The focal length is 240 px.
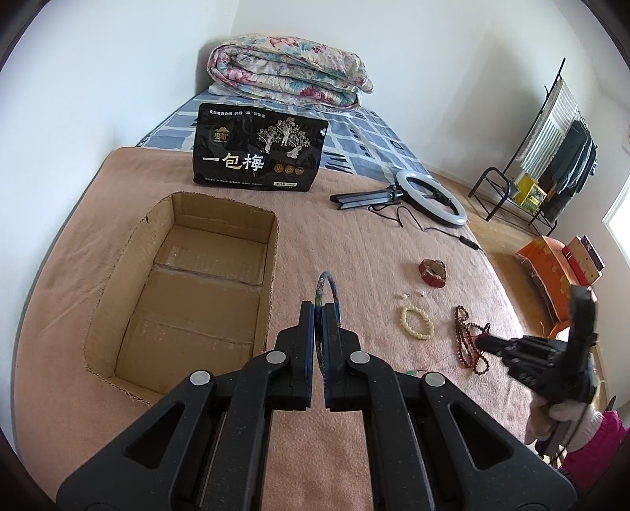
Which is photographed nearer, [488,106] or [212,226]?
[212,226]

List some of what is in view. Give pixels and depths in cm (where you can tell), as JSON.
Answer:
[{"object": "open cardboard box", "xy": [189, 291], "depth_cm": 26.7}, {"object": "pink blanket", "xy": [354, 251], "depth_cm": 40.9}, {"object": "folded floral quilt", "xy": [291, 70], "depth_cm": 83.0}, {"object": "black snack bag", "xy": [260, 151], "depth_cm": 39.9}, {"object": "patterned bangle", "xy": [327, 289]}, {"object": "ring light", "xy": [431, 196]}]

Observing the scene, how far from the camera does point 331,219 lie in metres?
0.449

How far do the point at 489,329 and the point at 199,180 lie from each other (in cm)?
63.4

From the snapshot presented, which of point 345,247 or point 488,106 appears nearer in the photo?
point 345,247

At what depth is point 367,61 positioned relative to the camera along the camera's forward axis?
1162mm

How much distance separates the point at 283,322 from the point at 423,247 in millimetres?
348

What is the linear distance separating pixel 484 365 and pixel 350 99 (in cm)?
111.5

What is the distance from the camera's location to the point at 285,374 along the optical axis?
0.073 m

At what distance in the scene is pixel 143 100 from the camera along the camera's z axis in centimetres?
43.2

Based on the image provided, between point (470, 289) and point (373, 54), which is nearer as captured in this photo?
point (470, 289)

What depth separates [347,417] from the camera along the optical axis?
0.225 metres

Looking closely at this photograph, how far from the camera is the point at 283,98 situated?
3.010 ft

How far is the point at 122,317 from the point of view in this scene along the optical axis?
199 millimetres

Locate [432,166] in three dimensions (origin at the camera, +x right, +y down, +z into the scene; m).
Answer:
(0.983, -0.691, 1.814)

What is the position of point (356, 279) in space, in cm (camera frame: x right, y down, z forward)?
(6.1, 4.8, 36.8)

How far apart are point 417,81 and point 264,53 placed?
109.6 cm

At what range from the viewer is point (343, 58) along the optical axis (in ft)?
2.616
